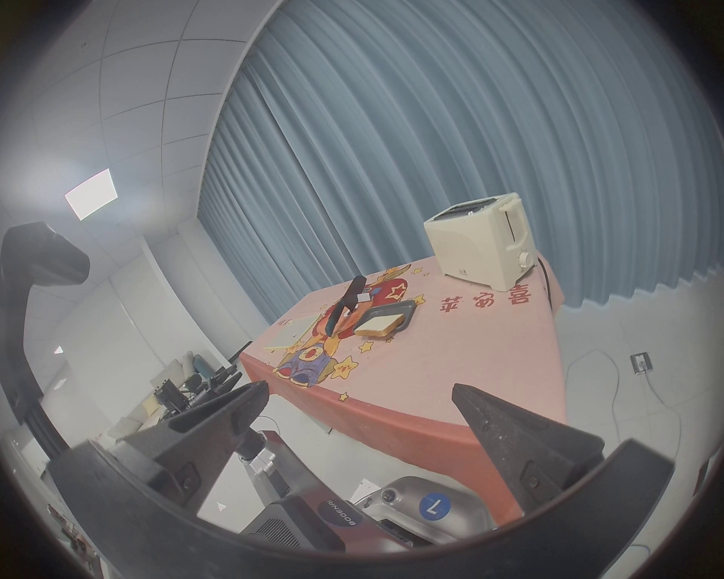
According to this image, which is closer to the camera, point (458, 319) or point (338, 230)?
point (458, 319)

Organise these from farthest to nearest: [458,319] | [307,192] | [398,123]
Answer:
[307,192]
[398,123]
[458,319]

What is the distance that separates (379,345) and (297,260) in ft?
5.928

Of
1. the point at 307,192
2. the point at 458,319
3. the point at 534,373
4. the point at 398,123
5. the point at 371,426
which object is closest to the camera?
the point at 534,373

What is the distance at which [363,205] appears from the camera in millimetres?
1294

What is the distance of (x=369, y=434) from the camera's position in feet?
1.019

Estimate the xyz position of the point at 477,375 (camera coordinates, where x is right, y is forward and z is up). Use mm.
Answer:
(160, 232, -119)

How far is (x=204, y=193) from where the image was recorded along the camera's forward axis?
2.453m

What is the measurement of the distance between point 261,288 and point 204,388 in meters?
2.944

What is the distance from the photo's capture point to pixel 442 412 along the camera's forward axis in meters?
0.216

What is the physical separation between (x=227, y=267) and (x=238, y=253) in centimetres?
94.6

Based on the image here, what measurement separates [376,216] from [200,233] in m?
3.821

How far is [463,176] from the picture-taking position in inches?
33.80

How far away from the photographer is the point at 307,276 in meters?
2.075

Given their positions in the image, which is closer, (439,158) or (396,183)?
(439,158)

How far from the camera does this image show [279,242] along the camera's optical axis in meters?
2.015

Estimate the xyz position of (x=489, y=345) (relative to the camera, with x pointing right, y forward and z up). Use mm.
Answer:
(196, 262, -87)

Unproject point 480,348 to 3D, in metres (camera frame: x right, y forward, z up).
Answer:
(0.183, 0.268, -0.092)

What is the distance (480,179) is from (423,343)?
3.032 feet

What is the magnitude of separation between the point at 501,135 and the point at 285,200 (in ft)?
5.412

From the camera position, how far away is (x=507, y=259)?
1.013ft

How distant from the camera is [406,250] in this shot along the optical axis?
1278 mm

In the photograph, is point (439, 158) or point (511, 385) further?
point (439, 158)
